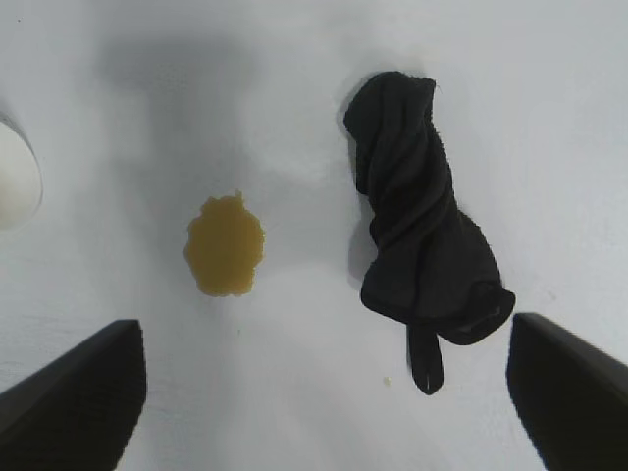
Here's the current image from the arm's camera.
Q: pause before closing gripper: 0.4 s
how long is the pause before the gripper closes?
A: the pause is 0.4 s.
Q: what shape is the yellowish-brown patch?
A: roundish with bumpy edges
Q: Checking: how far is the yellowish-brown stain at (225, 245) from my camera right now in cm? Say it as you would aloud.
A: Twenty-nine centimetres
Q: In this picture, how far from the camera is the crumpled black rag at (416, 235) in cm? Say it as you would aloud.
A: Twenty-four centimetres
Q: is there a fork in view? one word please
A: no
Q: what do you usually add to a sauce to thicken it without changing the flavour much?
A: a cornstarch slurry
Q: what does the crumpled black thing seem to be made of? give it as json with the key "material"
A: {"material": "fabric"}
